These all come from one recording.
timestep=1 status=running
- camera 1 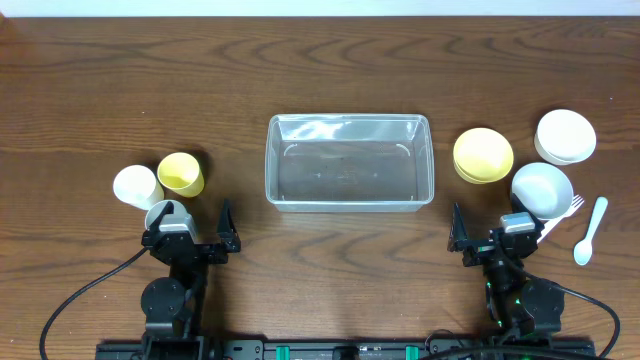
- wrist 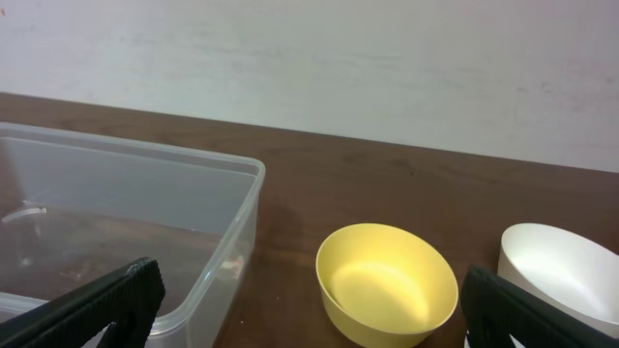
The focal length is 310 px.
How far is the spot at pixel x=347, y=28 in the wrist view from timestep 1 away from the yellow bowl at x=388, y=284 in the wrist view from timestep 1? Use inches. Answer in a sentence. That's roughly 15.5 inches.
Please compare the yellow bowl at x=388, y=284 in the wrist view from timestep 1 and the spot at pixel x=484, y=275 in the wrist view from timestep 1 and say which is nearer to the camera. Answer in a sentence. The spot at pixel x=484, y=275 in the wrist view from timestep 1 is nearer.
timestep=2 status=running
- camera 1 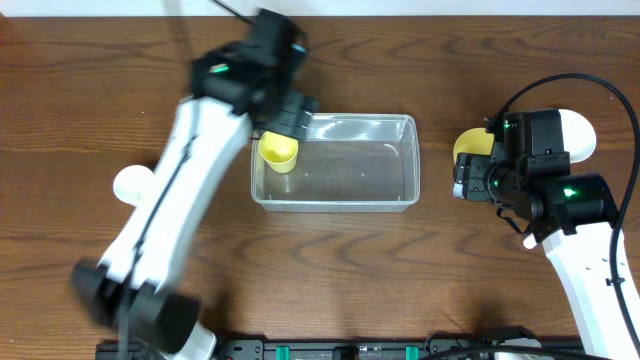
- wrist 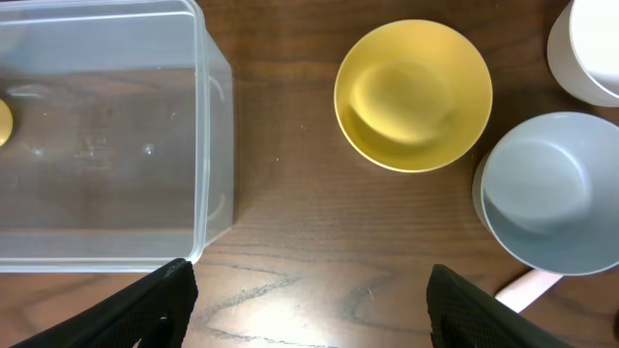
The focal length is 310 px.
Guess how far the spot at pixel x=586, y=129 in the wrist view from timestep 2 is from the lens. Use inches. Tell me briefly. Approximately 9.3 inches.
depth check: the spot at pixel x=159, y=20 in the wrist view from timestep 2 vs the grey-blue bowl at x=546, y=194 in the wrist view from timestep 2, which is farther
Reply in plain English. The grey-blue bowl at x=546, y=194 in the wrist view from timestep 2, by depth.
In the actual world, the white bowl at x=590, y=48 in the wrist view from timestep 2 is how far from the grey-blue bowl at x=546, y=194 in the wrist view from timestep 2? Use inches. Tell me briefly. roughly 5.2 inches
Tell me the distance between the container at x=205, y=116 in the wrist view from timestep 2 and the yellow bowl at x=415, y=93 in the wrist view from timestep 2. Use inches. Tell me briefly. Roughly 7.3 inches in a straight line.
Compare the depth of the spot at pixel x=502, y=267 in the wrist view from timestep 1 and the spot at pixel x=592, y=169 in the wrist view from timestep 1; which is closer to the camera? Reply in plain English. The spot at pixel x=502, y=267 in the wrist view from timestep 1, I think.
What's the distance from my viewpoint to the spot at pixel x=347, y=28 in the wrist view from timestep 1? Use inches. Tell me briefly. Roughly 19.7 inches.
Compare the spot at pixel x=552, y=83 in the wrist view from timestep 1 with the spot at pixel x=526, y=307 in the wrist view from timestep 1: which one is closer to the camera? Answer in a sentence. The spot at pixel x=526, y=307 in the wrist view from timestep 1 is closest.
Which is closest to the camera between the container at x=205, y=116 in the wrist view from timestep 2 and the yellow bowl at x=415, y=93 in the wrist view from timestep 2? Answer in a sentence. That's the container.
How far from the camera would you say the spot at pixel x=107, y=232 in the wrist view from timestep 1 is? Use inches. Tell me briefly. Somewhere near 13.3 inches.
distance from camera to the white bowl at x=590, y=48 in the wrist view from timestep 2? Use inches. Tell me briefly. Roughly 10.7 inches from the viewpoint.
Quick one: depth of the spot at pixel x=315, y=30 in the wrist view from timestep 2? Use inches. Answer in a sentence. The camera is 11.6 inches from the spot at pixel x=315, y=30 in the wrist view from timestep 2.
